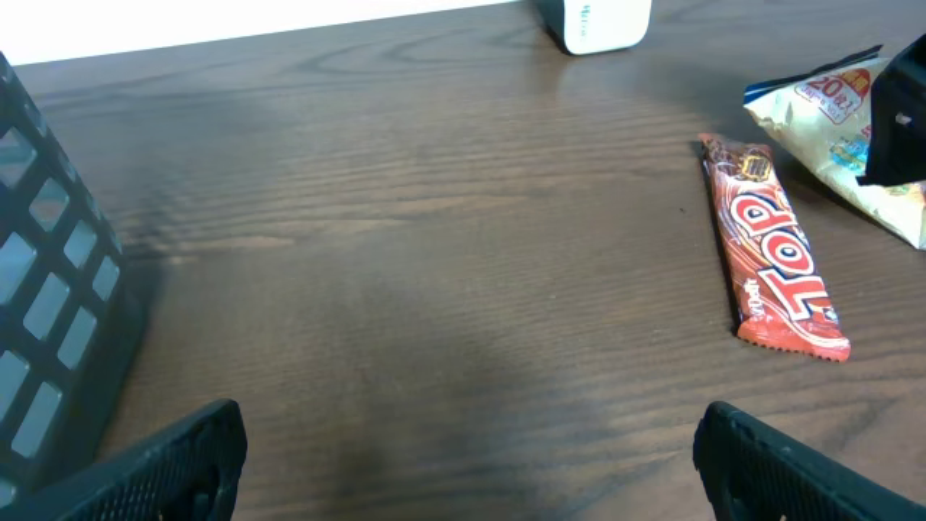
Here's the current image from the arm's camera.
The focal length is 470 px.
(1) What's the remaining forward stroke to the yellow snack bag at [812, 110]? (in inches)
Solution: about 9.3 inches
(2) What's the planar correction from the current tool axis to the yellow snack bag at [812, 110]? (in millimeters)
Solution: 219 millimeters right, then 28 millimeters up
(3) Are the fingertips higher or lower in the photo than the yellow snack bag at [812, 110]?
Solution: lower
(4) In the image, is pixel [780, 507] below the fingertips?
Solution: yes
